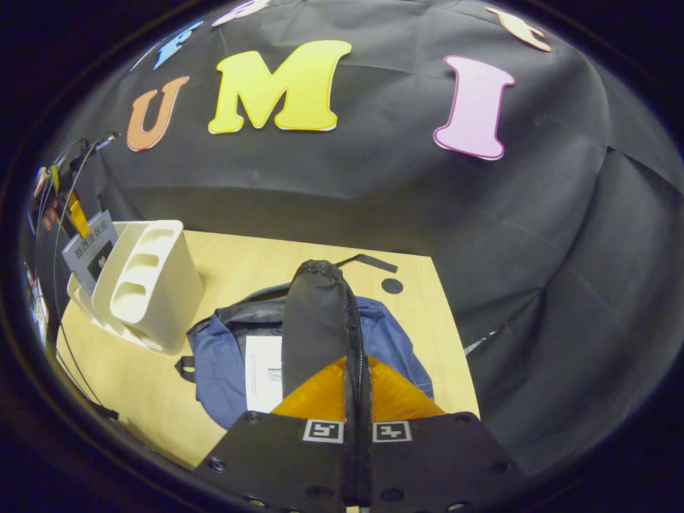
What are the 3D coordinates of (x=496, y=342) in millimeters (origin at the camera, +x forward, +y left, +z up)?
(706, -597, -361)

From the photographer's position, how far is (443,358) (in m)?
0.40

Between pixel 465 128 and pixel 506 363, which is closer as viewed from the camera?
pixel 465 128

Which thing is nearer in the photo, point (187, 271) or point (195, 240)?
point (187, 271)

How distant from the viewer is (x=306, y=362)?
154 millimetres

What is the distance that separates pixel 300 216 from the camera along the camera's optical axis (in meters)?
0.63

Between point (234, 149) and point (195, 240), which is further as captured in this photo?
point (195, 240)

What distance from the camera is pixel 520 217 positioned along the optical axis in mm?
480

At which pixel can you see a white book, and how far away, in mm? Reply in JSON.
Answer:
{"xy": [263, 370], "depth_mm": 317}

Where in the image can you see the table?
(139, 385)

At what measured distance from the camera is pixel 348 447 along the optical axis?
5.1 centimetres

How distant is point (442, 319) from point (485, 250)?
26.7 centimetres

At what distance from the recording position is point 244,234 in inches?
27.77

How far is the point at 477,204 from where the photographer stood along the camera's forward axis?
0.51 meters

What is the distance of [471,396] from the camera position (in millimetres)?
318

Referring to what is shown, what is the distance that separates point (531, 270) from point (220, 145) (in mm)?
981

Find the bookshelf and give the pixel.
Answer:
[146, 285]

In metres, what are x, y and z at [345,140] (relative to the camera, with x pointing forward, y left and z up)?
(0.478, -0.003, 0.300)

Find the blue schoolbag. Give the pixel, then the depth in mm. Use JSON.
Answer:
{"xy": [217, 360], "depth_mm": 319}

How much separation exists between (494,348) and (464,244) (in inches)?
20.43

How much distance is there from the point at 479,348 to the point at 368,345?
0.73m
